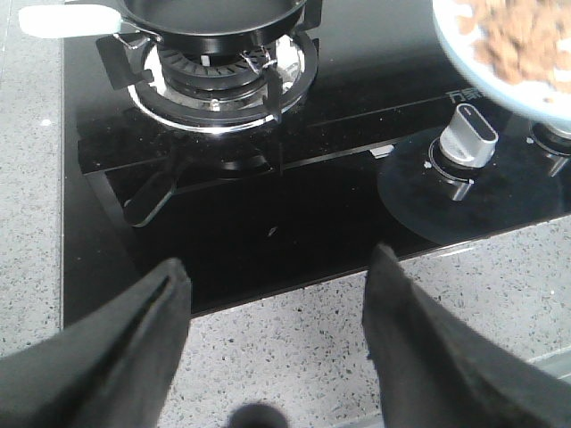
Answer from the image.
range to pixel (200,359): 269 mm
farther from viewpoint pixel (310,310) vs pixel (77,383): Pixel (310,310)
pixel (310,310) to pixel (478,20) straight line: 228 mm
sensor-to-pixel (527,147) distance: 368 mm
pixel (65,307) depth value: 287 mm
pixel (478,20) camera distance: 303 mm
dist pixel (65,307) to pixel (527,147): 371 mm
